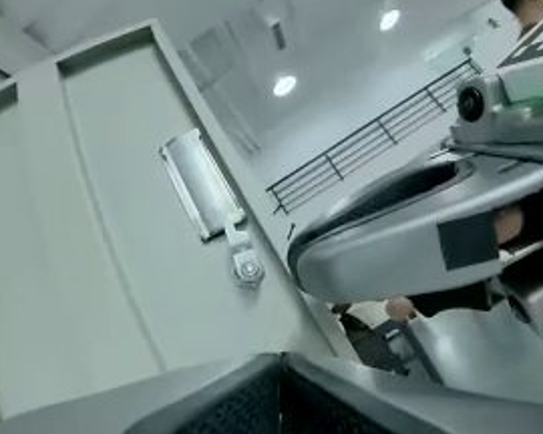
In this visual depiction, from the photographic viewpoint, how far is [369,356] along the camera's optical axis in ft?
4.124

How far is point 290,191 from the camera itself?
6.794 metres

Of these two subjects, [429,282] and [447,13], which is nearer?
[429,282]

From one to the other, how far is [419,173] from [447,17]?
8437 mm

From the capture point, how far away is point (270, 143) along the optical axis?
687.0 centimetres

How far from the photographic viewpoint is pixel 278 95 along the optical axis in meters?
6.044

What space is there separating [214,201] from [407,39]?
789.6 centimetres

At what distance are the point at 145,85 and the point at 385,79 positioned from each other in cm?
735.2

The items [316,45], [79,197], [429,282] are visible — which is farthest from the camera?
[316,45]

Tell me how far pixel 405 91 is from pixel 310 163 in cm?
276.6

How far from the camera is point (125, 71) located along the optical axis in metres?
0.266

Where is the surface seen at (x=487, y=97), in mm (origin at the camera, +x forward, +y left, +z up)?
(121, -103, 56)

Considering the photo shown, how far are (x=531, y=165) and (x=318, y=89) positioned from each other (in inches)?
279.64

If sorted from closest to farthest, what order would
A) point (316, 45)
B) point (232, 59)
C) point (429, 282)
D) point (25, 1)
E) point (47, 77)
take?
point (429, 282), point (47, 77), point (25, 1), point (232, 59), point (316, 45)

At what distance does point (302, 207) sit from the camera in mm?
6686

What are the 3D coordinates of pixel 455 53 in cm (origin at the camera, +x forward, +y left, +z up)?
(609.4, -441.5, 391.5)

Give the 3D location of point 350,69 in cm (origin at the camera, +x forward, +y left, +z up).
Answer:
(634.0, -179.0, 334.0)

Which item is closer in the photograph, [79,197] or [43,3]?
[79,197]

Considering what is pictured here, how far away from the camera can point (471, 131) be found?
0.134 m

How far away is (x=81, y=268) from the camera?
7.89 inches

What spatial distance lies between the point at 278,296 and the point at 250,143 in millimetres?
6888

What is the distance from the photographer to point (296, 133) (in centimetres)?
675.1

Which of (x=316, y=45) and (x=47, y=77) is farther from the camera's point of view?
(x=316, y=45)
